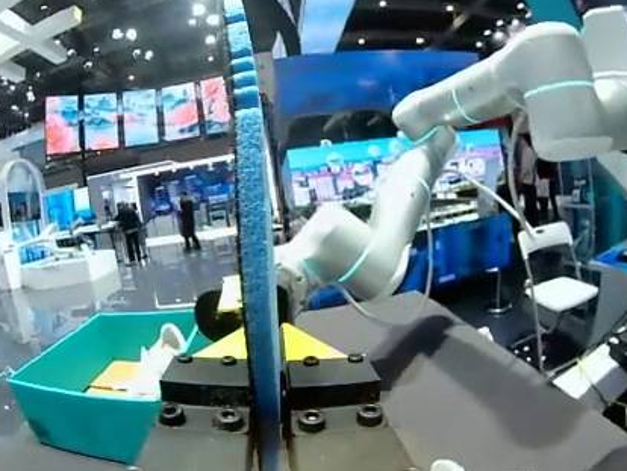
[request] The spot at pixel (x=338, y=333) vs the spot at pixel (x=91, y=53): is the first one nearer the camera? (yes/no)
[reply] yes
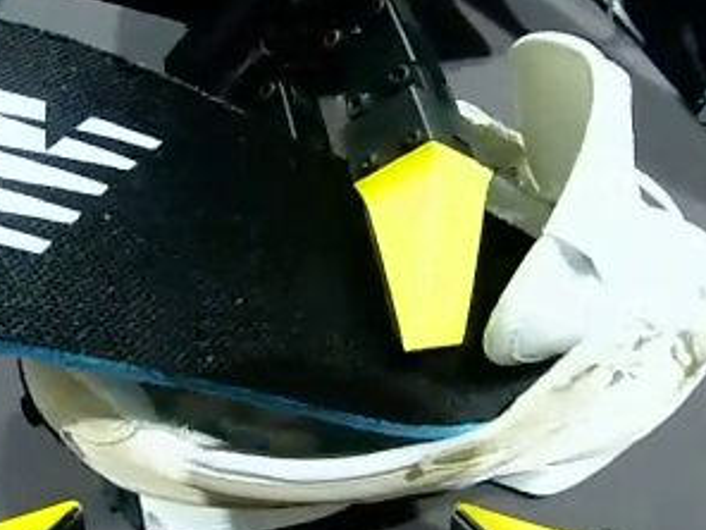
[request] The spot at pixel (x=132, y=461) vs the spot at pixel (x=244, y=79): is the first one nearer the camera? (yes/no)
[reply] yes
